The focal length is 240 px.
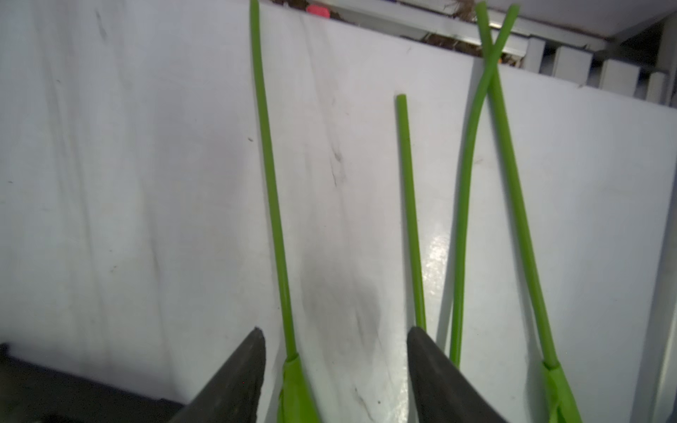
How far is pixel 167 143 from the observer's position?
0.410 ft

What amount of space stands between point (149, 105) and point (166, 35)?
36 millimetres

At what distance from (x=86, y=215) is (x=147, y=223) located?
0.105ft

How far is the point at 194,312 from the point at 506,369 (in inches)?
6.30

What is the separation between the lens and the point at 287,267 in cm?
12.2

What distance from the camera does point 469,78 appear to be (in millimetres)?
127

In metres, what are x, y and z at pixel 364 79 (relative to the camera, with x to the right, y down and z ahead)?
(0.016, -0.063, 0.126)

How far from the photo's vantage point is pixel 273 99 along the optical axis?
12.6 centimetres

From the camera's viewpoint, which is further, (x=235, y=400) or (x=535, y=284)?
(x=535, y=284)

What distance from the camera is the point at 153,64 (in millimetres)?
127

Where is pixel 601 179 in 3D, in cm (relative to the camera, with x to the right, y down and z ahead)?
(14.1, -1.3, 12.5)

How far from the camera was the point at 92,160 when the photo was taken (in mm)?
124

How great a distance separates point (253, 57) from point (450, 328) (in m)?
0.166

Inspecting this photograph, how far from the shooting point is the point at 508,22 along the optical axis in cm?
12.2

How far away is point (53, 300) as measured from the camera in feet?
0.396

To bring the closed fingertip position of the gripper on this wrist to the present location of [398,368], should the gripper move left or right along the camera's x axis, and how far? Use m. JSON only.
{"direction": "right", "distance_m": 0.032}

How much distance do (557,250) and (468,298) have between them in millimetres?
52

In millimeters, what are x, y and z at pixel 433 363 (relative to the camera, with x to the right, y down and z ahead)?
(31, 46, 74)

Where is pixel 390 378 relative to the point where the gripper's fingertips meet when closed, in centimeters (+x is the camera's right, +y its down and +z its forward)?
(2.8, 3.1, 2.5)

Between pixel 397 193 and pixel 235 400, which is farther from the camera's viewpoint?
pixel 397 193

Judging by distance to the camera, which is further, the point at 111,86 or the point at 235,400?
the point at 111,86

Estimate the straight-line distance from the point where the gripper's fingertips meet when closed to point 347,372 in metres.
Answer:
0.038

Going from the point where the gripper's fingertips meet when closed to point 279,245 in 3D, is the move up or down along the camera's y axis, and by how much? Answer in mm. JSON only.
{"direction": "up", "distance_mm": 32}

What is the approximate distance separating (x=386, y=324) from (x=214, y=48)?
0.534 feet

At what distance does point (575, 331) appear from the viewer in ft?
0.396
